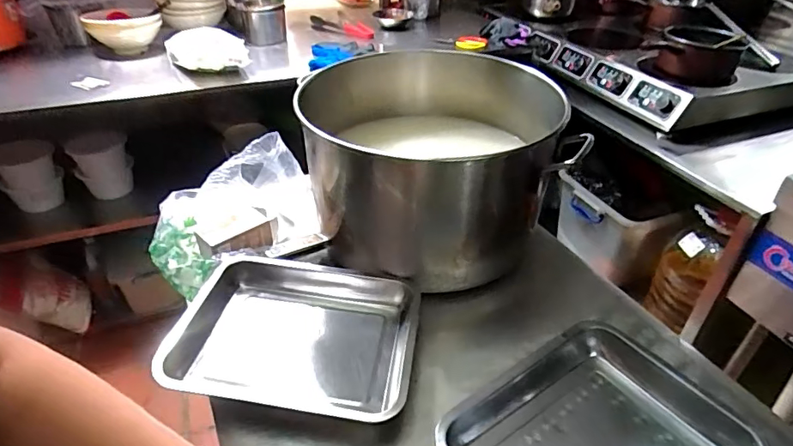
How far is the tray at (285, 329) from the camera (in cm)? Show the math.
Endpoints: (158, 346), (409, 388)
True size: about 33.1 cm
Apparent size = sqrt((409 - 158)^2 + (388 - 346)^2) = 254 px
Focal length: about 500 px
Distance from the camera = focal length * true size / apparent size = 500 * 33.1 / 254 = 65.2 cm
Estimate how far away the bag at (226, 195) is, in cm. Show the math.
Endpoints: (149, 254), (309, 182)
True size: about 27.5 cm
Apparent size = sqrt((309 - 149)^2 + (254 - 182)^2) = 175 px
Distance from the camera = focal length * true size / apparent size = 500 * 27.5 / 175 = 78.6 cm
